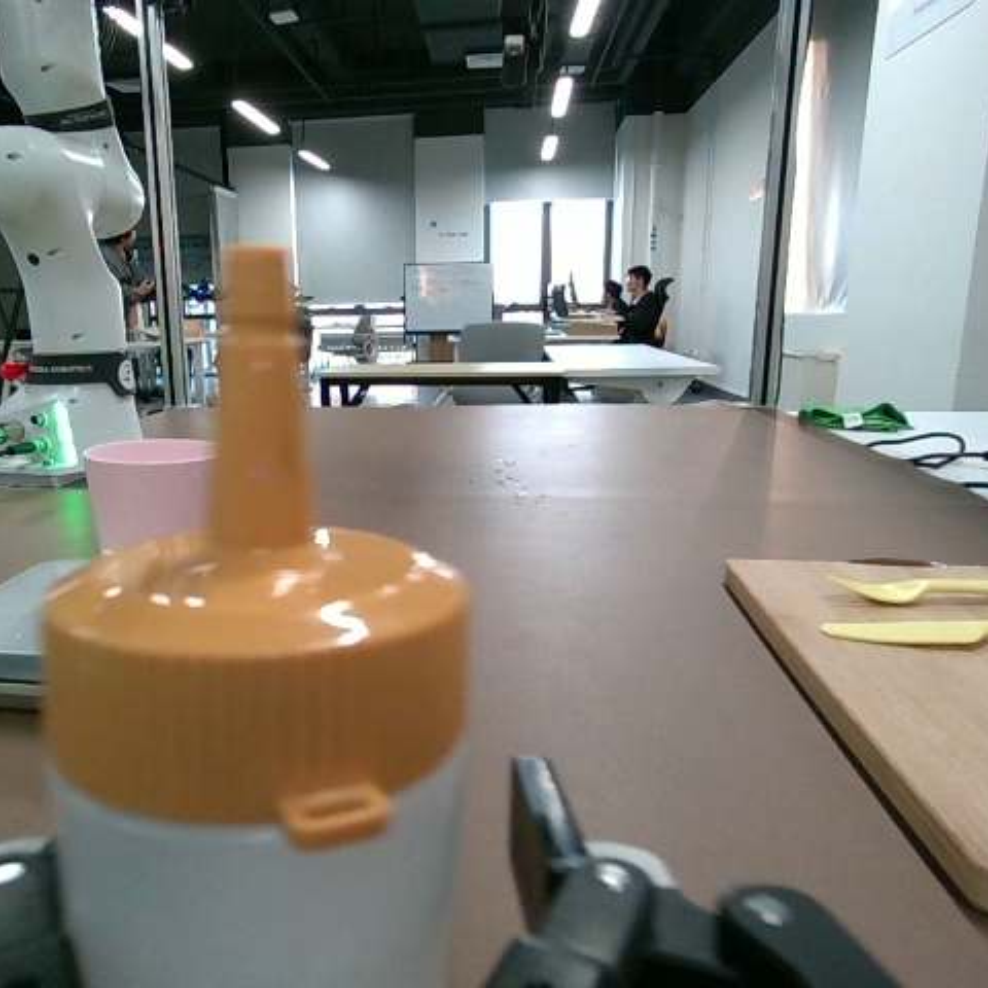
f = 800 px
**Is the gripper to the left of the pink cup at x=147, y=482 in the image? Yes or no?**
No

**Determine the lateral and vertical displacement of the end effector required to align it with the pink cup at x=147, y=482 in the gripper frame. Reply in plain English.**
In the gripper's frame, pointing the fingers straight at the pink cup at x=147, y=482 calls for a shift of 11.0 centimeters left and 4.0 centimeters up.

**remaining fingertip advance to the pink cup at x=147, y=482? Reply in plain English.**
In the gripper's forward direction, the gap from the tips to the pink cup at x=147, y=482 measures 24.3 centimeters.

